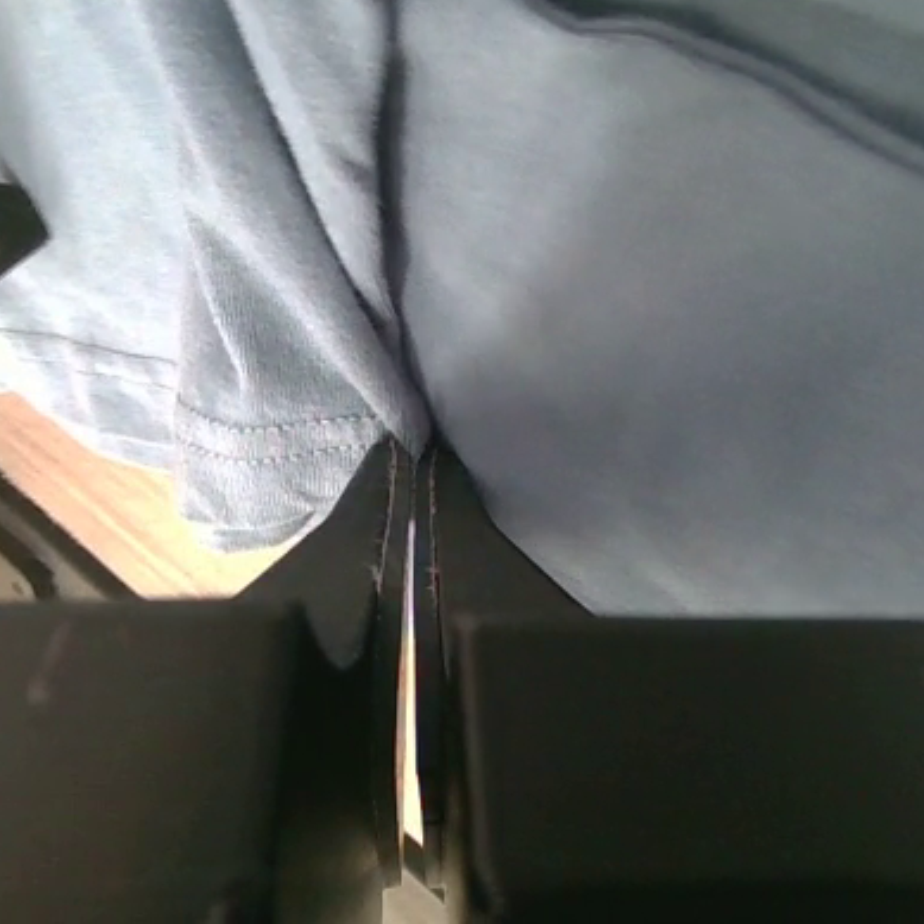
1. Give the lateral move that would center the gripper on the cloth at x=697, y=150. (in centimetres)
Right: 3 centimetres
